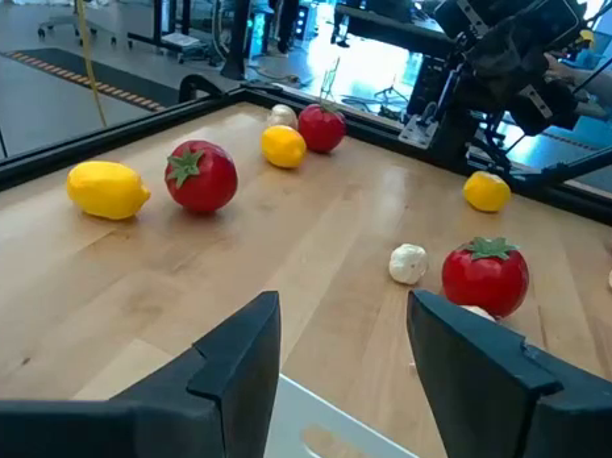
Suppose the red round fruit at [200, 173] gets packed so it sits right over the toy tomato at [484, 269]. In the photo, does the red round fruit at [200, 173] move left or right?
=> right
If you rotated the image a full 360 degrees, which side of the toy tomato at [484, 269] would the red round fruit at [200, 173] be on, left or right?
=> left
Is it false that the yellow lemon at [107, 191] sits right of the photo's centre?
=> yes
